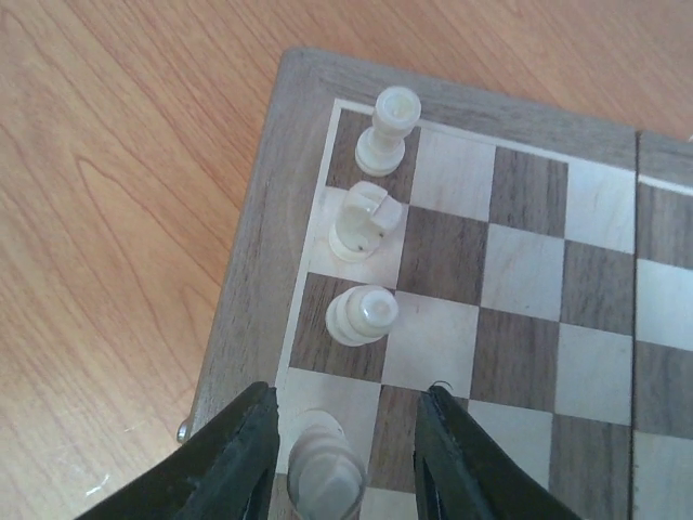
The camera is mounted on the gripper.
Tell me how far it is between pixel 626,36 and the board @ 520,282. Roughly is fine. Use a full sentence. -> From pixel 626,36 to the board @ 520,282 it is 6 in.
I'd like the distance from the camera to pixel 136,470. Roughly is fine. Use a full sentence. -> In this image, the depth of pixel 136,470 is roughly 6 in.
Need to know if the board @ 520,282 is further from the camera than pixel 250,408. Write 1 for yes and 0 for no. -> 1
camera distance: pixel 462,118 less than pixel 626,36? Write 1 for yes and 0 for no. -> 1
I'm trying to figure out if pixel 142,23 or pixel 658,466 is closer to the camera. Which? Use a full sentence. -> In the depth comparison of pixel 142,23 and pixel 658,466, the closer one is pixel 658,466.
